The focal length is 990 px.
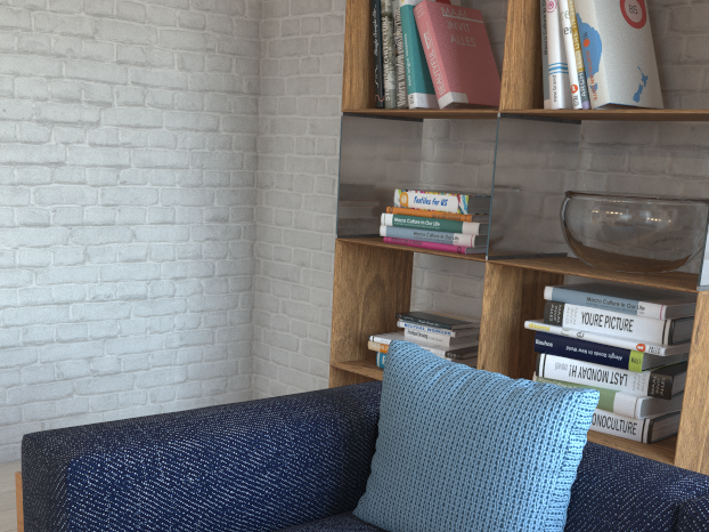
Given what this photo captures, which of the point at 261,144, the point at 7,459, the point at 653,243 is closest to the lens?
the point at 653,243

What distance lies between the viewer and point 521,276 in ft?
9.67

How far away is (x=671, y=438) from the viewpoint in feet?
8.60

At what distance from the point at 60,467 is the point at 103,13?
7.82 feet

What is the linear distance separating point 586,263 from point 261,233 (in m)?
1.92

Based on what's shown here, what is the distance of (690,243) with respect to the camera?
258 cm

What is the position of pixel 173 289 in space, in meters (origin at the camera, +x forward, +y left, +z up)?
(4.11, 0.74, -0.10)

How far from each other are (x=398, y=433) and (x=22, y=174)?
215 cm

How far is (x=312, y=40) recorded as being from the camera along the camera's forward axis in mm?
4040

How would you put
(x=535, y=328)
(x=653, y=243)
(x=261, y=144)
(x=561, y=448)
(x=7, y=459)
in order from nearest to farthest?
(x=561, y=448)
(x=653, y=243)
(x=535, y=328)
(x=7, y=459)
(x=261, y=144)

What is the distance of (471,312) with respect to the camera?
3.45 metres

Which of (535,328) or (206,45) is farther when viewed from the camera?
(206,45)

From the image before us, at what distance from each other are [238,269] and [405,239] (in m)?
1.32

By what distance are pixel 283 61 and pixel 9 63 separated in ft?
3.59

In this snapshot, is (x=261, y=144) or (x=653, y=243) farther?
(x=261, y=144)

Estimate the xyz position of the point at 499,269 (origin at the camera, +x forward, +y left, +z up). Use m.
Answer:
(2.88, -0.41, -0.01)

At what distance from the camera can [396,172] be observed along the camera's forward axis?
3.47 metres

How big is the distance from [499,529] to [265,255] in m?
2.63

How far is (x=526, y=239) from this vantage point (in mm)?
2945

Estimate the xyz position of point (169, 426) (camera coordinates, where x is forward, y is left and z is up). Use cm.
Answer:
(203, 38, -33)

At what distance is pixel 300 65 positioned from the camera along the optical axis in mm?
4102

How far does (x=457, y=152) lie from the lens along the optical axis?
3483 mm

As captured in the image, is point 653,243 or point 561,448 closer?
point 561,448
